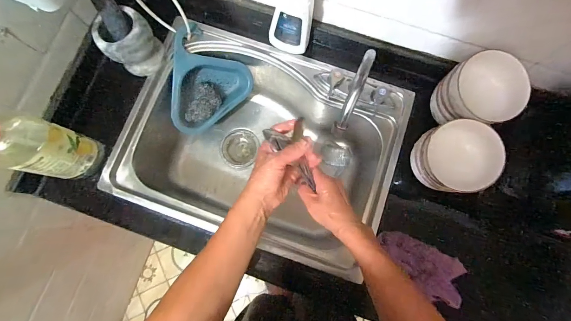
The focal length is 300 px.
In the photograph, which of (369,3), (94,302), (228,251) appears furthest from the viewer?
(94,302)

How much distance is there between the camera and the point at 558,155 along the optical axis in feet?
1.781

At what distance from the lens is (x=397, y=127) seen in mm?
647

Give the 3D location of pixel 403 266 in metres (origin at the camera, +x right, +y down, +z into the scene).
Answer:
(0.230, 0.208, 0.578)

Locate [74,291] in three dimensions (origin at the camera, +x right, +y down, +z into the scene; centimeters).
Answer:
(-61.6, 38.2, 86.5)

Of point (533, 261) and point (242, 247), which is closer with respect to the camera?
point (242, 247)

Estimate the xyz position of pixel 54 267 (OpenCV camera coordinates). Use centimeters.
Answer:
(-59.8, 27.8, 76.5)

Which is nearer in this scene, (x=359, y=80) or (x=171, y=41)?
(x=359, y=80)

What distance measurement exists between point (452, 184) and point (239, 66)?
54.0 cm

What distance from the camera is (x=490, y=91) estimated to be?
53.2 cm

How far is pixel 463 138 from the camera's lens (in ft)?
1.759

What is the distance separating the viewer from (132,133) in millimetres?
645

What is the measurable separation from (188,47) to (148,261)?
996 millimetres

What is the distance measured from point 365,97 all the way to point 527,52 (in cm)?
29.1

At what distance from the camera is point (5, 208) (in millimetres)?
611

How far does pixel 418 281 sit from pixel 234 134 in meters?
0.576

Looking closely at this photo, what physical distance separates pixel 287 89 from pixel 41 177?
22.38 inches

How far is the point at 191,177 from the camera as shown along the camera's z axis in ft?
2.694

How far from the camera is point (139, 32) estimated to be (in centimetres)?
59.3

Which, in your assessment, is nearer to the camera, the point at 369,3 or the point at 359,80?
the point at 359,80

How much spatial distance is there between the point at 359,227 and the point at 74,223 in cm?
78.7

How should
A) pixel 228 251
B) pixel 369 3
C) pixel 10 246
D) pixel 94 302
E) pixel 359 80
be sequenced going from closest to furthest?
pixel 228 251 < pixel 359 80 < pixel 369 3 < pixel 10 246 < pixel 94 302

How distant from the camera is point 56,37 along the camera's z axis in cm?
58.8
